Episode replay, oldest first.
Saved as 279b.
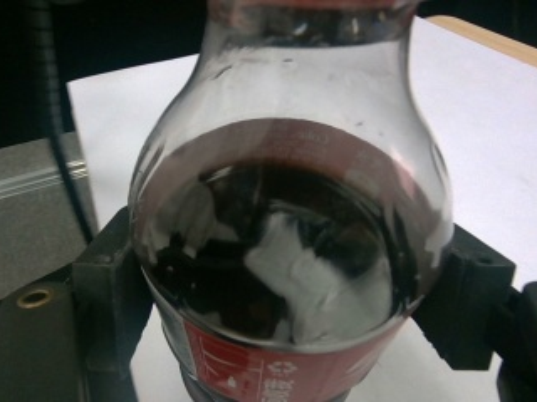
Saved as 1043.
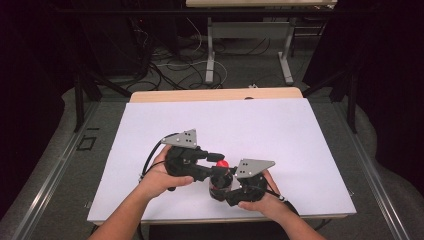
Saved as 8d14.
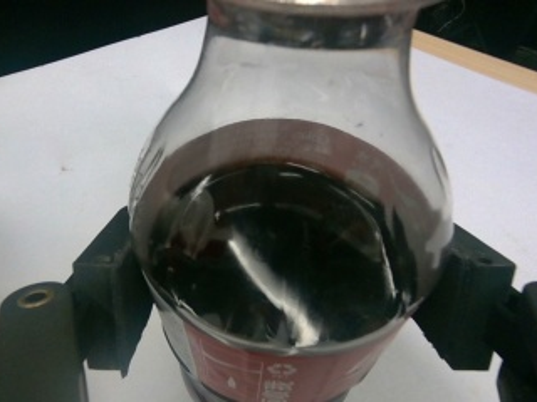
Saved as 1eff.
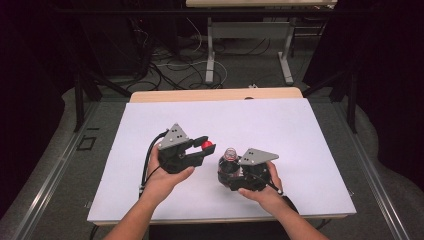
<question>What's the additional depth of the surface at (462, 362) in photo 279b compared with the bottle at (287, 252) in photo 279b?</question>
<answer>Roughly 2.1 cm.</answer>
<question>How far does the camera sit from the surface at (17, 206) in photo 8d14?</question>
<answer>Roughly 26.1 cm.</answer>
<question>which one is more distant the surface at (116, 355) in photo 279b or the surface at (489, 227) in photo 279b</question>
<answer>The surface at (489, 227) in photo 279b.</answer>
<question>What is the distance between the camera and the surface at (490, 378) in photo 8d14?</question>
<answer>Roughly 19.3 cm.</answer>
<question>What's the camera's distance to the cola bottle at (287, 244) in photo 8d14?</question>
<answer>Roughly 5.9 cm.</answer>
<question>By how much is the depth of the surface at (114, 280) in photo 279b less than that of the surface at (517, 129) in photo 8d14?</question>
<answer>27.6 cm.</answer>
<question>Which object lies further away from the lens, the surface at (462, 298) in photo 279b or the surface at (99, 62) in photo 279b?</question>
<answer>The surface at (99, 62) in photo 279b.</answer>
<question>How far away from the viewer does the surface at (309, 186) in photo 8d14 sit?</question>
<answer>Roughly 5.9 cm.</answer>
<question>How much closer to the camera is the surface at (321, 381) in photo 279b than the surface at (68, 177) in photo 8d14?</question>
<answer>21.4 cm.</answer>
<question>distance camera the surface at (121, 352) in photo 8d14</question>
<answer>Roughly 6.9 cm.</answer>
